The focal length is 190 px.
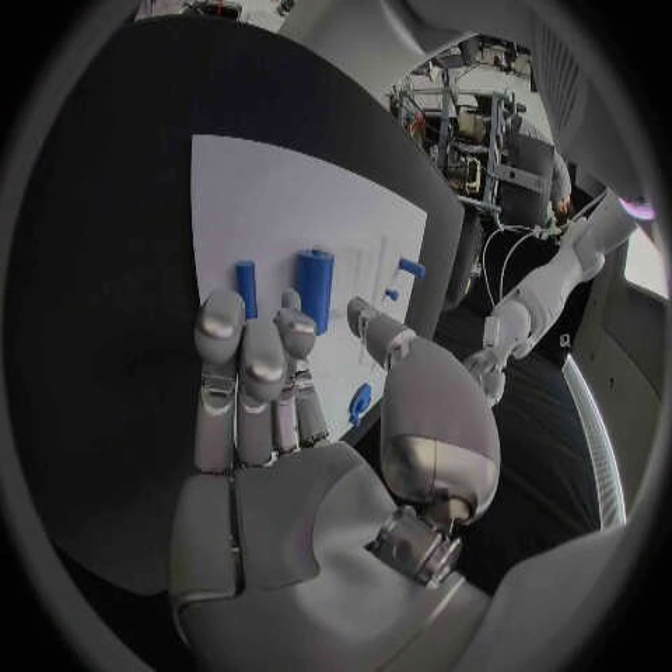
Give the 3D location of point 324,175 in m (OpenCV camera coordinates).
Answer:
(-0.007, -0.117, 0.148)

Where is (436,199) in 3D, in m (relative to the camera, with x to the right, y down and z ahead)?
(0.231, -0.241, 0.335)

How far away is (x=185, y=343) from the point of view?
0.393 feet

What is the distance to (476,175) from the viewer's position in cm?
125.2

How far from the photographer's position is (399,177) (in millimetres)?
224

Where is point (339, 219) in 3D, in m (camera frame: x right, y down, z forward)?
(0.008, -0.096, 0.179)

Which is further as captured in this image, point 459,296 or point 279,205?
point 459,296

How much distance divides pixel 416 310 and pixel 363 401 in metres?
0.246

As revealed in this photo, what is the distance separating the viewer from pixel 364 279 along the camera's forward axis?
243 millimetres

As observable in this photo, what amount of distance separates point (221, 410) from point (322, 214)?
15.4cm

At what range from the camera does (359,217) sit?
0.646 ft

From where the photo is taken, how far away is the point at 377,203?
0.687ft

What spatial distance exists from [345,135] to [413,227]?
0.202 m

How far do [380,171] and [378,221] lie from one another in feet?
0.173

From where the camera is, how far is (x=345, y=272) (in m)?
0.213

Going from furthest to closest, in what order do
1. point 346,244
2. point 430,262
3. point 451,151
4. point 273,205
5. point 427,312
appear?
1. point 451,151
2. point 427,312
3. point 430,262
4. point 346,244
5. point 273,205

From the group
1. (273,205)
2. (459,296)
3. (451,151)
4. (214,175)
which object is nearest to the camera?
(214,175)

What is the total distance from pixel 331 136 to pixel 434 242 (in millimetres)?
378

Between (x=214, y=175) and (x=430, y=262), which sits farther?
(x=430, y=262)

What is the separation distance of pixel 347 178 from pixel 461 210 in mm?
612

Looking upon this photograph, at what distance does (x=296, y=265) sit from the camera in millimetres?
164

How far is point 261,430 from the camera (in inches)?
3.28
